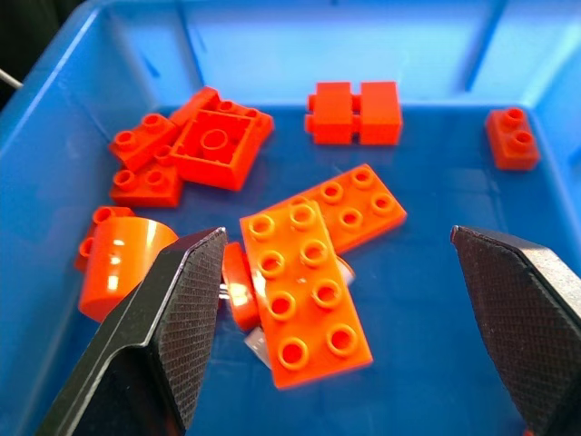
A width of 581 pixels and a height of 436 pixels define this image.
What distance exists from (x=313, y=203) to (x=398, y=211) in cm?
4.0

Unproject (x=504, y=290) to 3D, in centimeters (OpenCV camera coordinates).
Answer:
(4.7, 1.6, 7.6)

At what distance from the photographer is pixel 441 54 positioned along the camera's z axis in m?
0.185

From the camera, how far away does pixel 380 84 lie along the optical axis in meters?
0.197

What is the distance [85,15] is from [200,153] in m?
0.087

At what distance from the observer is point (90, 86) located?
0.175 meters

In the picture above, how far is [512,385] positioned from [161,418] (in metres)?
0.070

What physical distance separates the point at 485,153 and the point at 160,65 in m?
0.188

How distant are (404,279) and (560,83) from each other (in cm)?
13.0

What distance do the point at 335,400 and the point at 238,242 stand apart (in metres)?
0.073

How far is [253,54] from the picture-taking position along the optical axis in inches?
7.71

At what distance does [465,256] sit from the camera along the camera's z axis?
0.095 m

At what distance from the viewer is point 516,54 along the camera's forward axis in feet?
0.591

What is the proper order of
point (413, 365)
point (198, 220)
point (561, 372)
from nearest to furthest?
point (561, 372) < point (413, 365) < point (198, 220)

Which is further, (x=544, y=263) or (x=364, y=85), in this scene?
(x=364, y=85)

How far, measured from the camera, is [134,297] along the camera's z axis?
6.6 centimetres

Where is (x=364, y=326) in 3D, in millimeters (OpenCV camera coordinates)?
(31, 43, 141)

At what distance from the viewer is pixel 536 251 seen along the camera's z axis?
0.072m

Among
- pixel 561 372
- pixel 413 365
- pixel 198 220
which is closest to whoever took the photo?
pixel 561 372

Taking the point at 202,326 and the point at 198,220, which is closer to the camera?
the point at 202,326

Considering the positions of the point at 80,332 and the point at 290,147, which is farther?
the point at 290,147

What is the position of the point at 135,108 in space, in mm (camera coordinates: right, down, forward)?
(-88, -64, 208)

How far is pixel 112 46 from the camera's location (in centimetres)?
18.9
